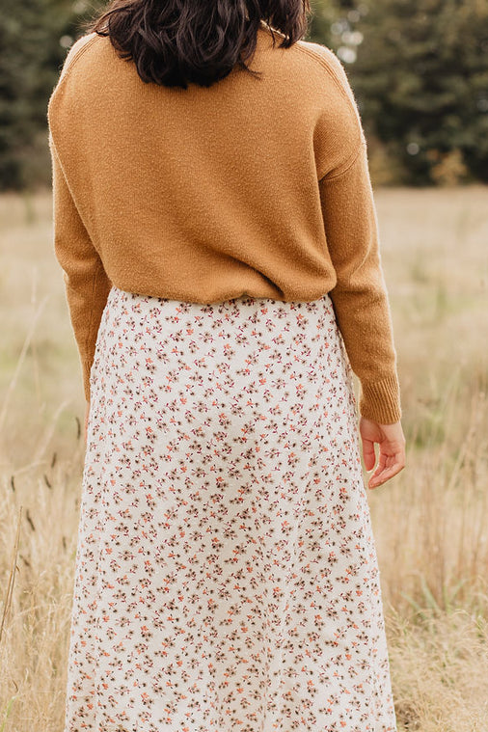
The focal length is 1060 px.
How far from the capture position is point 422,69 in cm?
3438

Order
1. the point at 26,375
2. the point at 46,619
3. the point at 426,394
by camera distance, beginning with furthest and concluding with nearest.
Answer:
the point at 26,375, the point at 426,394, the point at 46,619

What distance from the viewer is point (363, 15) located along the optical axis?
36062mm

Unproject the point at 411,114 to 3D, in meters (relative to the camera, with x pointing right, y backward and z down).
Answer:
(5.47, -34.86, -8.24)

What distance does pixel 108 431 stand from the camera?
1815 mm

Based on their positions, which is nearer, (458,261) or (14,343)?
(14,343)

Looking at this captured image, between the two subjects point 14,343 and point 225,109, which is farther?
point 14,343

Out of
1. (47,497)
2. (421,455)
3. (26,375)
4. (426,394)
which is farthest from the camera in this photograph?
(26,375)

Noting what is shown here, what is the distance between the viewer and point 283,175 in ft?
5.54

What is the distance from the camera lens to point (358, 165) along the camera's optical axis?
174 centimetres

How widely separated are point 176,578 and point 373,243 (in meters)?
0.66

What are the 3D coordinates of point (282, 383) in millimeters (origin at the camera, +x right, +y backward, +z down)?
(63, -1750, 29)

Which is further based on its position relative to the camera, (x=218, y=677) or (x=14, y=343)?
(x=14, y=343)

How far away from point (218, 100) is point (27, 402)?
13.7 feet

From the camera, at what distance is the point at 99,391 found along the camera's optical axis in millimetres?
1881

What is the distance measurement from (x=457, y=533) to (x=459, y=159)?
103ft

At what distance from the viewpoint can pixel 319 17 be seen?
29652 millimetres

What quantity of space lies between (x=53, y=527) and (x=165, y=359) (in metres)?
1.29

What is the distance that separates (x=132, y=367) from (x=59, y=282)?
705 centimetres

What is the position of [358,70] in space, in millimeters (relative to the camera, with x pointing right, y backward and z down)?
(3866, -36047, -9988)

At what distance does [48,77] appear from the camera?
2761cm

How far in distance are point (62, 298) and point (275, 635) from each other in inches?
274

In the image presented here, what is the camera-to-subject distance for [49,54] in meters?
28.7
